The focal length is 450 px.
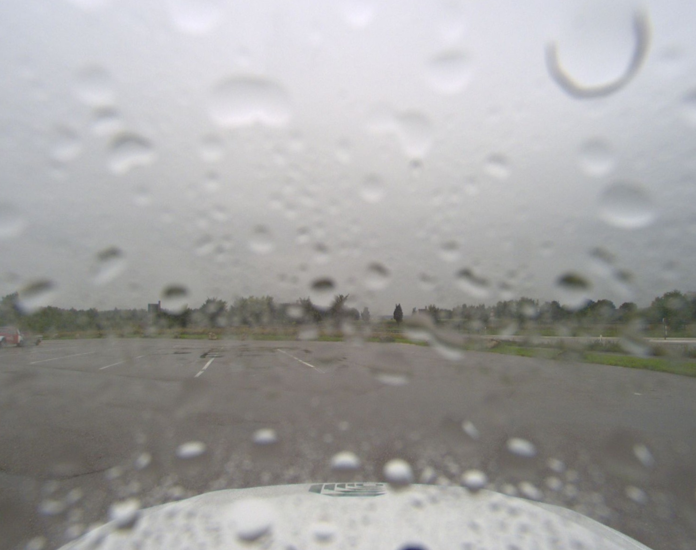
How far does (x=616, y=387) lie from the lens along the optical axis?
9.22m

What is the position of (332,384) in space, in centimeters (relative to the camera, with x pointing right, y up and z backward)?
(-40, -261, -1076)

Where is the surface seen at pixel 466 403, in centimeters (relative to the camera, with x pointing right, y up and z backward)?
(209, -225, -793)

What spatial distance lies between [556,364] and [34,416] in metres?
13.4

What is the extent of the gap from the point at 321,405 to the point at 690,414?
569cm

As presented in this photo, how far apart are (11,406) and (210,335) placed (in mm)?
37021

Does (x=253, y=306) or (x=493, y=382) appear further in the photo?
(x=253, y=306)

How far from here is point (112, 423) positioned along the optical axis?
6.70 meters

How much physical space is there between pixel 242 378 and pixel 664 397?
9.41m

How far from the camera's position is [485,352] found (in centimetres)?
2033

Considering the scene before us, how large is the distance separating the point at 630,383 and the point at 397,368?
637 cm

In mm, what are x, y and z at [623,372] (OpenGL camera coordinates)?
(6895, -2446, -11418)

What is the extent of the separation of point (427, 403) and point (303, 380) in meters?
4.10

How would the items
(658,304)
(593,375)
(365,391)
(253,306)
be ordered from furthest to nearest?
(253,306) > (658,304) > (593,375) > (365,391)

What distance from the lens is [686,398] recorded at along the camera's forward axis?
7.98 meters

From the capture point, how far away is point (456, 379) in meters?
11.0

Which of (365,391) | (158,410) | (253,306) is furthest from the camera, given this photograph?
(253,306)

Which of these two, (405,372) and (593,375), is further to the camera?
(405,372)

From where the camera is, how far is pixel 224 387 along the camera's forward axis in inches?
408

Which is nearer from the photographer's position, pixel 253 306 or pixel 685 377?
pixel 685 377

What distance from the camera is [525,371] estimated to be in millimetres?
12183

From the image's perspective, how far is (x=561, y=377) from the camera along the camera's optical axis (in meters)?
10.9

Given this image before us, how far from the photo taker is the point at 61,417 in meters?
7.21
